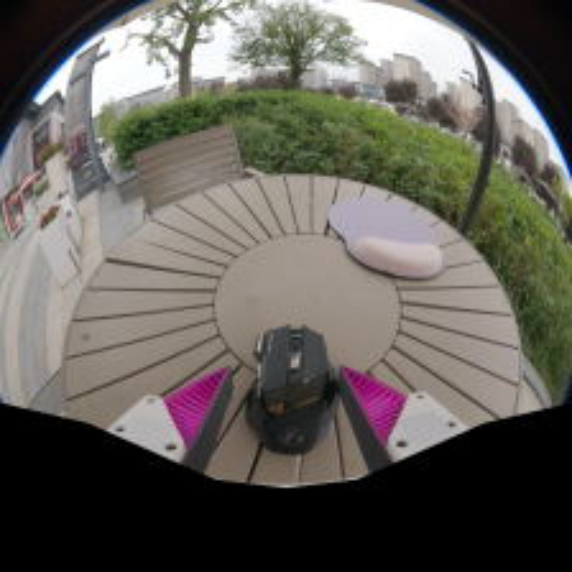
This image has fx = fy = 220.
[request] Can you tell how far the surface at column 450, row 213 is from the camera, in inches?
[reply] 43.9 inches
[request] the surface at column 195, row 159 further from lens than the surface at column 460, row 346
(Y/N)
[reply] Y
[request] The surface at column 361, row 169: how much farther than the surface at column 453, row 177, in inches?
[reply] 21.8 inches
[request] What distance separates the surface at column 139, row 302 from the camera, in inches?
[reply] 10.8 inches
[request] Please report the distance between the lens and the surface at column 307, row 305. Report lengths in inches.
[reply] 10.9 inches
